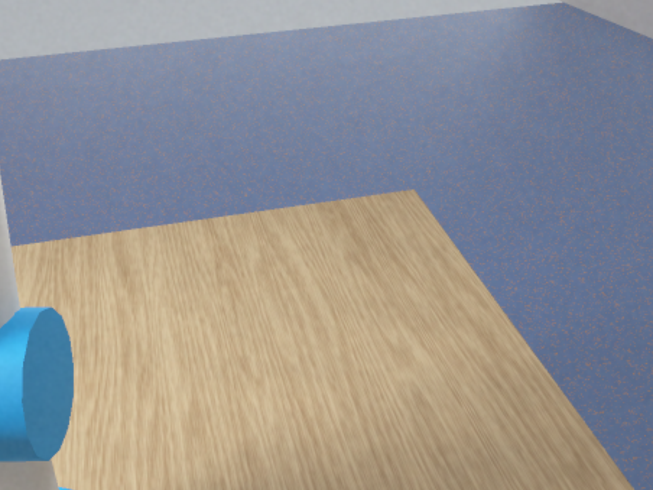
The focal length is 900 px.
(1) How far does the camera sit from the surface at 429,480? Give it in millimeters. Digits only.
Solution: 715
(2) What depth does the camera see the surface at 88,461 at? Give it in millimeters. Digits only.
Solution: 752
(3) From this vantage point, how far off is the surface at 45,337? Give it in millimeters. Digits only.
Solution: 553
(4) How far away does the surface at 80,340 sit from the point where this was shot? Give it in millimeters. Digits only.
Solution: 905
(5) Work out how far the surface at 636,402 is from the camera's viewpoint. Give it in millimeters. Digits only.
Solution: 2030
(6) The surface at 49,437 — depth? Give it in millimeters. Digits only.
Solution: 555
